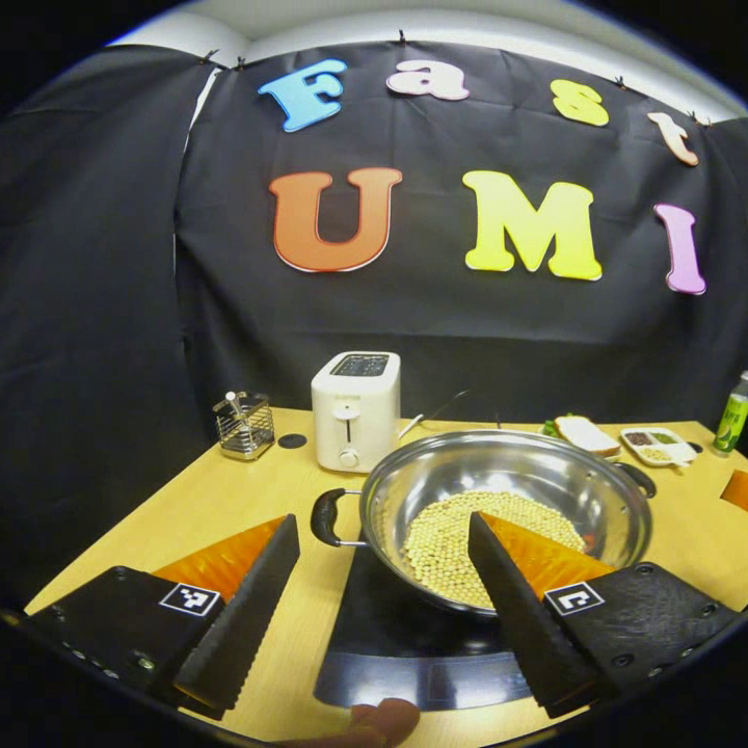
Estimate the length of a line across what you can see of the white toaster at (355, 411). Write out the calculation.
Actual size ≈ 12.4 cm
Edge pixels: (313, 411), (399, 411)
Size in pixels = 399 − 313 = 86 px
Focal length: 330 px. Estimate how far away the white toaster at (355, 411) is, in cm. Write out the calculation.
Distance = focal length × actual size / size in pixels = 330 × 12.4 / 86 = 47.6 cm
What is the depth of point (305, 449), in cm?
56.3
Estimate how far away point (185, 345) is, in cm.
76.9
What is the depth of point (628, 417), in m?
0.80
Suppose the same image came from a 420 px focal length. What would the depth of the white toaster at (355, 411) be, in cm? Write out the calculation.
Distance = focal length × actual size / size in pixels = 420 × 12.4 / 86 = 60.6 cm
